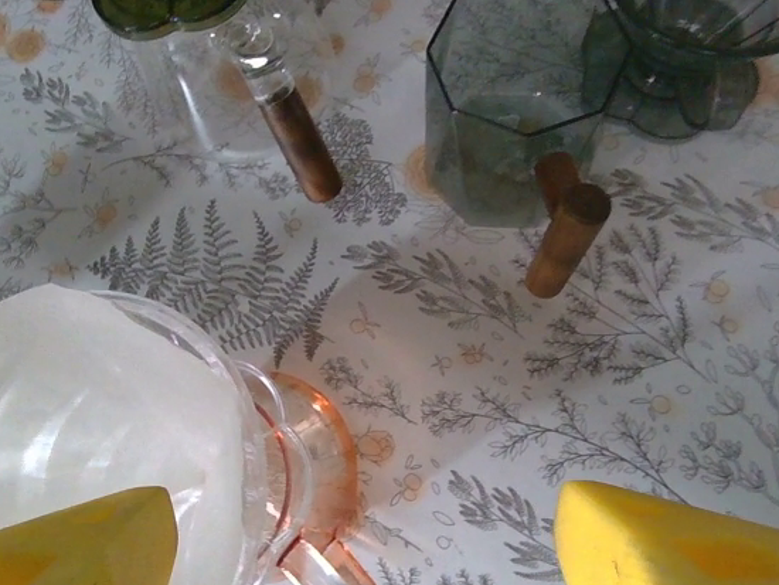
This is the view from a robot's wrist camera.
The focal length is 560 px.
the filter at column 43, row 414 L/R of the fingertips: left
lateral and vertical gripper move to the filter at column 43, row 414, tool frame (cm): 9.4 left, then 2.7 down
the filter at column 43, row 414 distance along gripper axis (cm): 6.4
